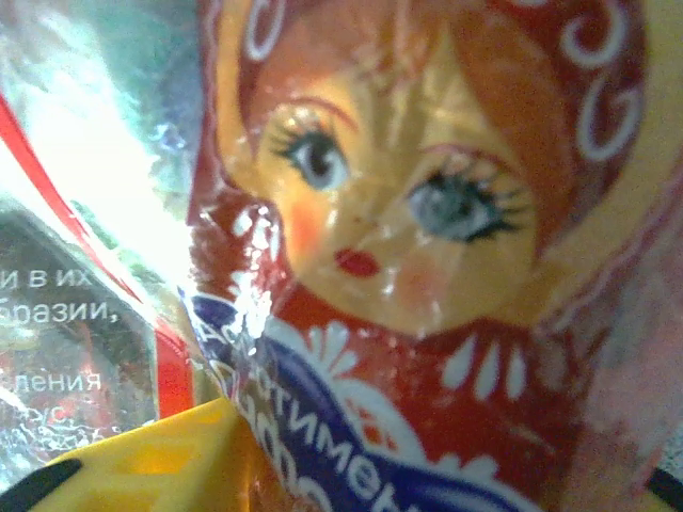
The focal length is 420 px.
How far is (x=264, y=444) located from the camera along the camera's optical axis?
0.065m

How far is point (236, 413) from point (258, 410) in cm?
1.7

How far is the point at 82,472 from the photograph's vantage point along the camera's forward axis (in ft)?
0.200

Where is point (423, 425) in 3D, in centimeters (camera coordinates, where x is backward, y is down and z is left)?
(-5.1, 2.1, -1.0)

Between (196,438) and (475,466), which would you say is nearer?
(475,466)

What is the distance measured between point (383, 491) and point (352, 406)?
1.1 centimetres

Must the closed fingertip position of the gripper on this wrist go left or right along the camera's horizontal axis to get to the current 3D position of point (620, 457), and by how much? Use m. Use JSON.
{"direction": "right", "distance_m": 0.036}

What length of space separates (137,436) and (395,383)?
0.158ft

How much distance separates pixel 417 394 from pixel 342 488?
0.017 metres

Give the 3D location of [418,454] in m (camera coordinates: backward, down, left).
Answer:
(-0.052, 0.025, -0.009)

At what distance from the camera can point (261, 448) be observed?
6.9cm

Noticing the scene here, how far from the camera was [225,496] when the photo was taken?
6.2cm

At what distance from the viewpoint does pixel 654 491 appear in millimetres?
55

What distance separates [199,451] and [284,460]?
1.6 cm

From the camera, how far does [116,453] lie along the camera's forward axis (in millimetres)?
66

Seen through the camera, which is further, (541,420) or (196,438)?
(196,438)

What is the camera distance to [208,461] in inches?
2.50

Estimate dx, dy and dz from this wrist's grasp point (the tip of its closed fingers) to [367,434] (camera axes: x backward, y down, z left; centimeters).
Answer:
(4.0, -1.2, -0.2)

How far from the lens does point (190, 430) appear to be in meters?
0.074

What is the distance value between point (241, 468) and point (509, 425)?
0.045 meters

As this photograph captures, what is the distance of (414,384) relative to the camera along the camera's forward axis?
5.2 centimetres

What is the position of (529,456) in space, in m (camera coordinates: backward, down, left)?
(-0.051, 0.025, -0.023)

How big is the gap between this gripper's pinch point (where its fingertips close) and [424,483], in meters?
0.043
